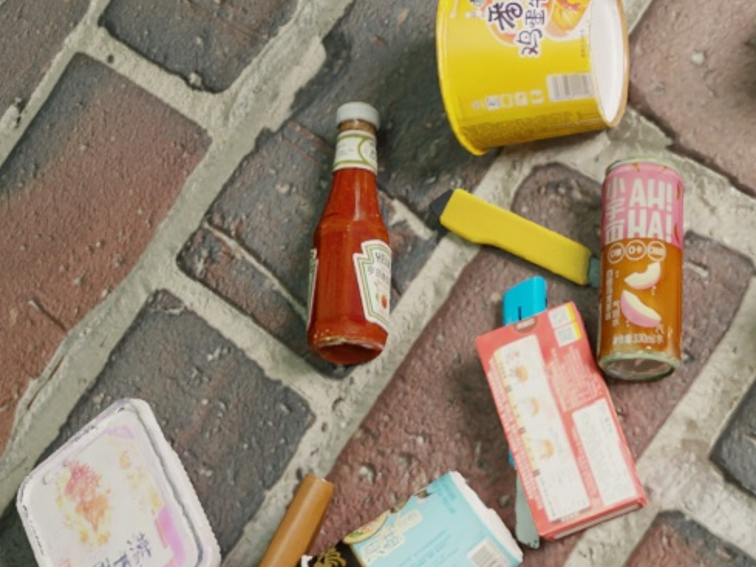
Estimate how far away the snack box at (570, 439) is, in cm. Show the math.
Opposite edges: (518, 320), (586, 528)
True size across the line of sight ≈ 15.0 cm
Apparent size = √((586 - 518)² + (528 - 320)²) = 219 px
Focal length ≈ 1420 px
Depth = focal length × true size / apparent size = 1420 × 15.0 / 219 = 97.3 cm
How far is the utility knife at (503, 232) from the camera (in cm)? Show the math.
Opposite edges: (433, 203), (598, 278)
True size across the line of sight ≈ 13.4 cm
Apparent size = √((598 - 433)² + (278 - 203)²) = 181 px
Depth = focal length × true size / apparent size = 1420 × 13.4 / 181 = 105.1 cm
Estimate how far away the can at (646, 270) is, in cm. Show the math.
Opposite edges: (643, 161), (639, 381)
True size across the line of sight ≈ 15.1 cm
Apparent size = √((643 - 639)² + (381 - 161)²) = 220 px
Depth = focal length × true size / apparent size = 1420 × 15.1 / 220 = 97.5 cm
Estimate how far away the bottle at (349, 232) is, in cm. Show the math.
Opposite edges: (362, 101), (345, 366)
True size across the line of sight ≈ 20.4 cm
Apparent size = √((362 - 345)² + (366 - 101)²) = 266 px
Depth = focal length × true size / apparent size = 1420 × 20.4 / 266 = 108.9 cm
